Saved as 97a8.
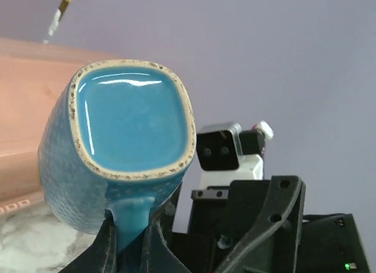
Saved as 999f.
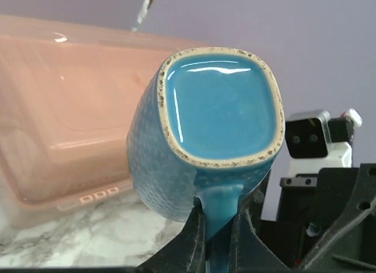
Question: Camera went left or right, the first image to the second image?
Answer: Left.

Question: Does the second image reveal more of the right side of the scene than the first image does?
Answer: No.

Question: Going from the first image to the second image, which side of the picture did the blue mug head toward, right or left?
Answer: Right.

